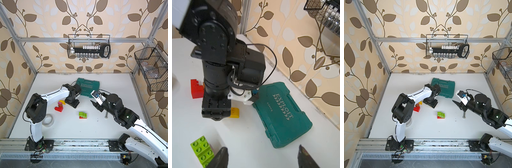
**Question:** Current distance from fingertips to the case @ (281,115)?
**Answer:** about 13.1 inches

